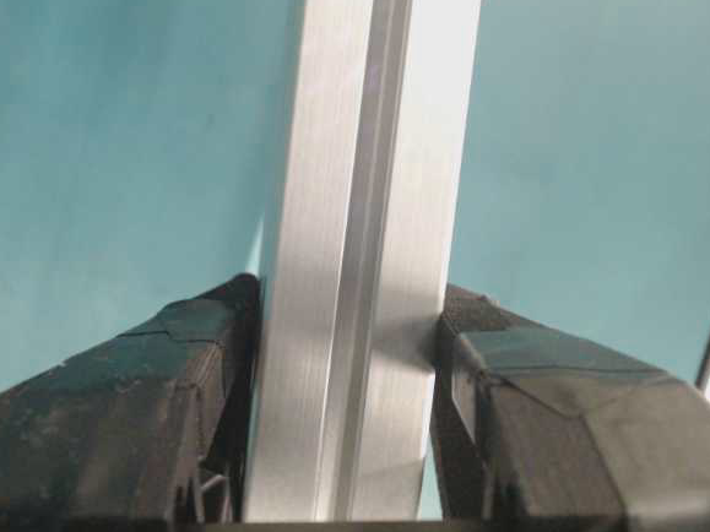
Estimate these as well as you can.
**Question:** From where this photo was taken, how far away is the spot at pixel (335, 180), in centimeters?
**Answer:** 12.4

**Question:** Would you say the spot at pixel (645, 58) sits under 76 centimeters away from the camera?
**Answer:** Yes.

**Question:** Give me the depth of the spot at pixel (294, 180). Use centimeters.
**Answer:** 12.3

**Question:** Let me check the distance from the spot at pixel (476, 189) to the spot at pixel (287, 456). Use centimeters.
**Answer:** 37.2

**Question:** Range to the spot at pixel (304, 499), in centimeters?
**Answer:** 12.8

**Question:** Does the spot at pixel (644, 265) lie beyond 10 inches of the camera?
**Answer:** Yes.

